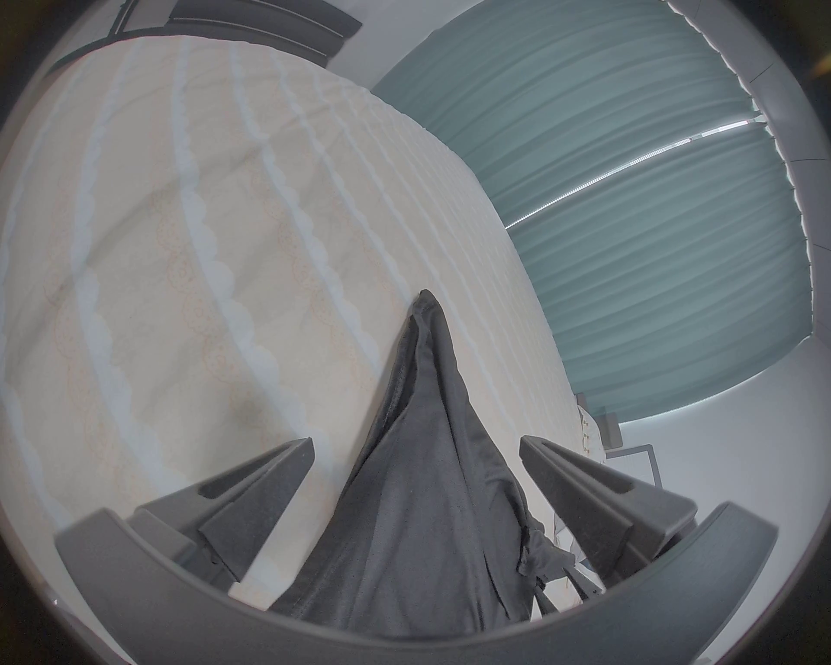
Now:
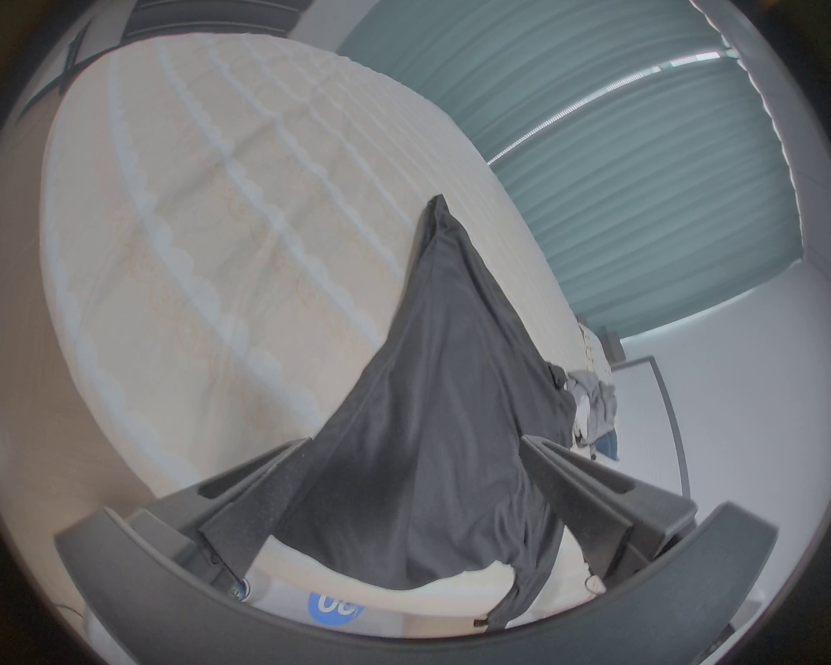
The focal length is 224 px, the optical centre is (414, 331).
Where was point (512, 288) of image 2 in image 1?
[514, 408]
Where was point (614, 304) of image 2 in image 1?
[618, 385]
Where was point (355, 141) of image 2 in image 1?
[318, 207]
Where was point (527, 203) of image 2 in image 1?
[541, 273]
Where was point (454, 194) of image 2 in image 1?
[461, 282]
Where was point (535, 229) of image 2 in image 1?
[546, 301]
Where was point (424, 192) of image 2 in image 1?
[415, 288]
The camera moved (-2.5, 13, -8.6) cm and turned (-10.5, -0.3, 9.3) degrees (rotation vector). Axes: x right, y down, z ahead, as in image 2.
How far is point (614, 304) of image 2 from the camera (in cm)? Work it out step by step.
Match in image 1: (618, 385)
Lens distortion: too large to triangulate
Depth by eye ≈ 135.8 cm
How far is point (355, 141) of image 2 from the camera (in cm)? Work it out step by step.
Match in image 1: (318, 207)
Lens distortion: too large to triangulate
Depth by eye ≈ 24.1 cm
